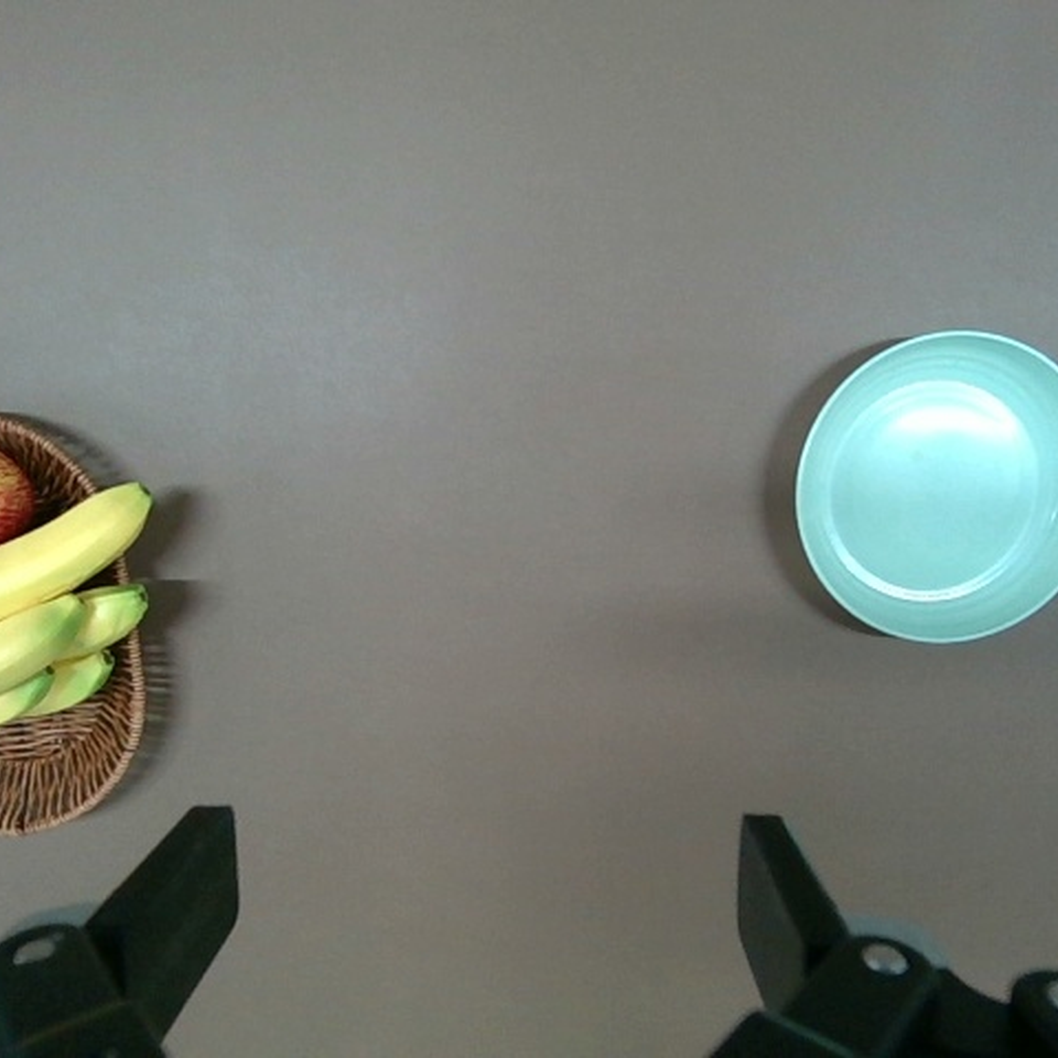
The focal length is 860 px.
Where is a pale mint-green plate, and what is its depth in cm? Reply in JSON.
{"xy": [948, 486], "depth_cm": 55.9}
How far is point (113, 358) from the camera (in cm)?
54.5
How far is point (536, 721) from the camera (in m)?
0.584
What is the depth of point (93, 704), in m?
0.570
